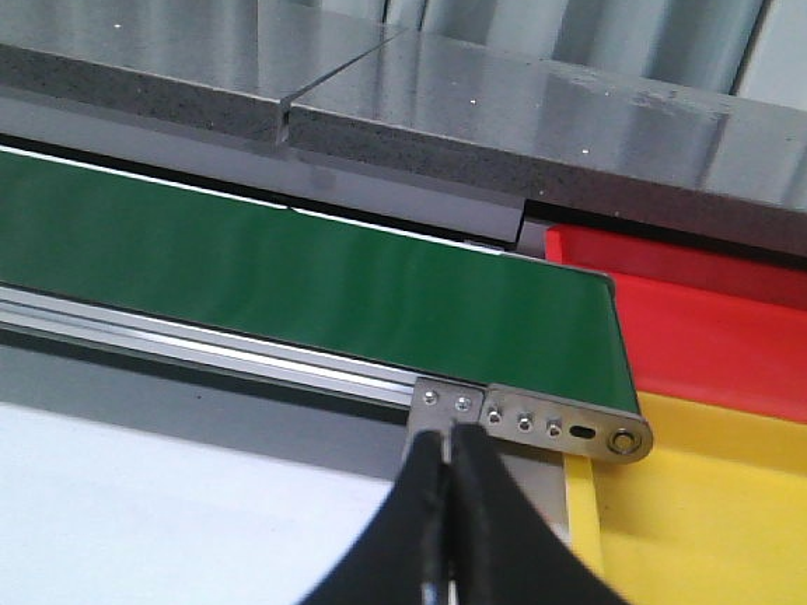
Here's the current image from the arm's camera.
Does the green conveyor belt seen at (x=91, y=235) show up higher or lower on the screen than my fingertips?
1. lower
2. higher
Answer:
2.
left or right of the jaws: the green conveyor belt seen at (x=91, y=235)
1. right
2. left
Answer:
2.
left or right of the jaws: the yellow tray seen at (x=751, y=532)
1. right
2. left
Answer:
1.
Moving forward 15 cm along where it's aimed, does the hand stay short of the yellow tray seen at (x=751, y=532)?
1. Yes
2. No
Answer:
1.
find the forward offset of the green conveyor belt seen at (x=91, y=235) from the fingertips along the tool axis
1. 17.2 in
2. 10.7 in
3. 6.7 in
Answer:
2.
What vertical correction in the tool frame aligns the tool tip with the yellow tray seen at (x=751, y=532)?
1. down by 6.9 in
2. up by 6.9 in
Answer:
1.
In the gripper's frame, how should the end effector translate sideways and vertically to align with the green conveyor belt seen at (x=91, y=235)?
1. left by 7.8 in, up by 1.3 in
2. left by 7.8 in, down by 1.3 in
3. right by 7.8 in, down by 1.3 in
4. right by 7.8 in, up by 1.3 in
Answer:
2.
